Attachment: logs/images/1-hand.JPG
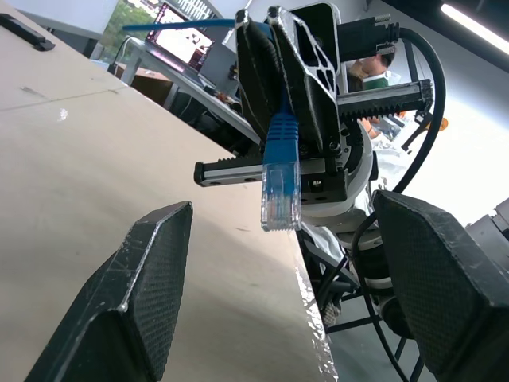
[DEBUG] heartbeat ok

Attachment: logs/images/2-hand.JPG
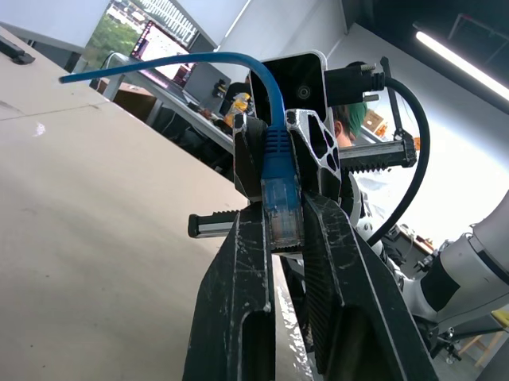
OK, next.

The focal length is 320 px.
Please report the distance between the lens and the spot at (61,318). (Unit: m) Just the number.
0.180
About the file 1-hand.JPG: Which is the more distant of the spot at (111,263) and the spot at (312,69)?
spot at (312,69)
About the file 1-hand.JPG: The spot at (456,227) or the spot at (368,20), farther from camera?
spot at (368,20)
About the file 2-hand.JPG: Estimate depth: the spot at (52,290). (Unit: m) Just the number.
0.192
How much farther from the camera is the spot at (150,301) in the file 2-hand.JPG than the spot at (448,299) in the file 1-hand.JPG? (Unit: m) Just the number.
0.170
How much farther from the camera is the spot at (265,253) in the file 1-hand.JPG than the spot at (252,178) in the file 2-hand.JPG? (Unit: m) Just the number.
0.290
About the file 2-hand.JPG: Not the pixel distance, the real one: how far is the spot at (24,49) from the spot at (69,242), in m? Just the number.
0.497
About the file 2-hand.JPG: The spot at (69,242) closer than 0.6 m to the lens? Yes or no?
Yes
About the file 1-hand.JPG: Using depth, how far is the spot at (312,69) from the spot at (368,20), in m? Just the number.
0.078
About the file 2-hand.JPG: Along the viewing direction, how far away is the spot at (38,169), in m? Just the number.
0.287
